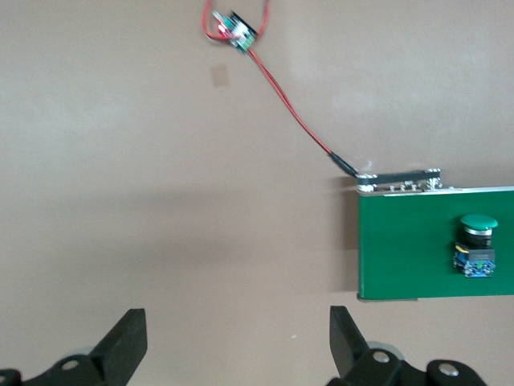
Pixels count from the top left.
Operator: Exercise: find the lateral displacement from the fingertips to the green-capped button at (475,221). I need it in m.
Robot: right by 0.291
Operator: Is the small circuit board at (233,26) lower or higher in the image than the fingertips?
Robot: higher
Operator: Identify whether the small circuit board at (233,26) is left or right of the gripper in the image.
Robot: left
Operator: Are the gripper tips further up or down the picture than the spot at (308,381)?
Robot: up
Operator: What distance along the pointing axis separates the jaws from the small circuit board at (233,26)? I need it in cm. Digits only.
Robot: 29.8
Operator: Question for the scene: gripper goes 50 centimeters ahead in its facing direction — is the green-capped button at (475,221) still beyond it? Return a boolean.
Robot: false
